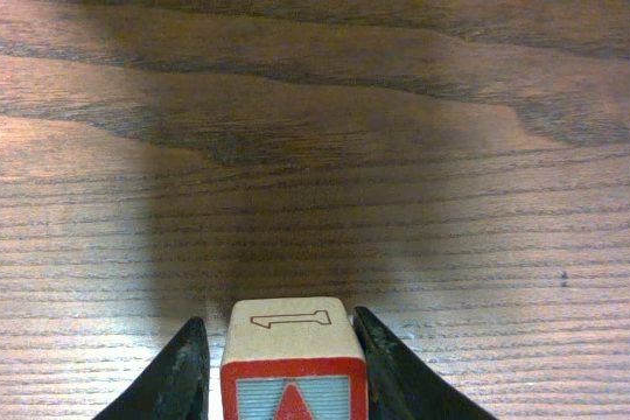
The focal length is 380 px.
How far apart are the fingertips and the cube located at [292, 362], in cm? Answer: 2.2 centimeters
